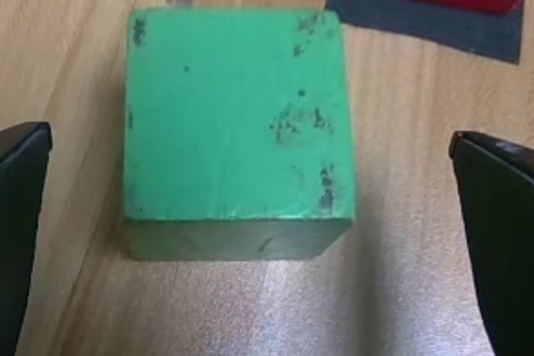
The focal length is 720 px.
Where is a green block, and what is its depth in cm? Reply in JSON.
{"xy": [238, 148], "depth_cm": 12.1}
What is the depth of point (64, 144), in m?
0.162
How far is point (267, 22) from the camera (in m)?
0.129
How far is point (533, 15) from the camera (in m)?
0.177
